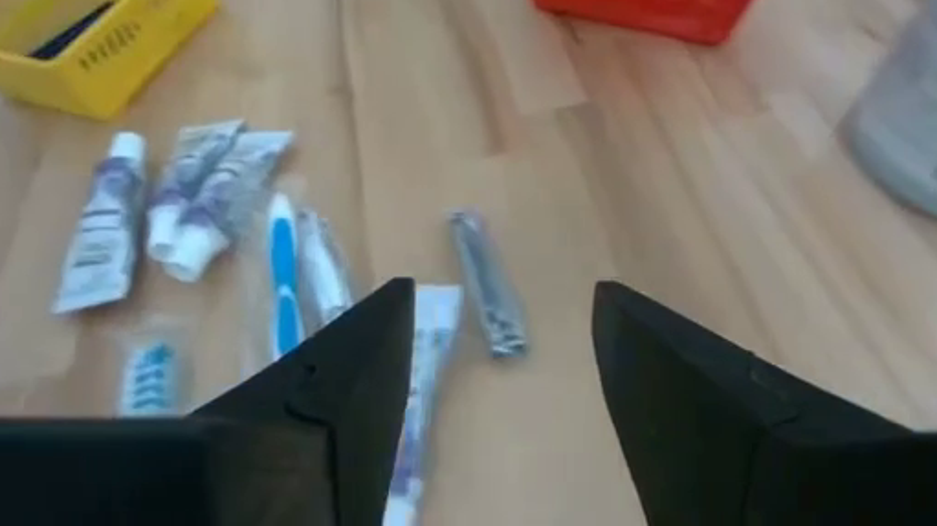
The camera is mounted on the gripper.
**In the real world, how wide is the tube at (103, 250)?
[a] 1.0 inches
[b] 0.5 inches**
[a] 1.0 inches

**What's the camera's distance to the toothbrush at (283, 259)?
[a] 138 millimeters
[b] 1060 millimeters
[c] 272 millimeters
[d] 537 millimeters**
[c] 272 millimeters

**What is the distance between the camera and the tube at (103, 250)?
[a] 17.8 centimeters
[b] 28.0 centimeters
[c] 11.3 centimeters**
[b] 28.0 centimeters

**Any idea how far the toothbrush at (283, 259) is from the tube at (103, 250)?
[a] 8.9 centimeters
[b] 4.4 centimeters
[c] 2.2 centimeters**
[a] 8.9 centimeters

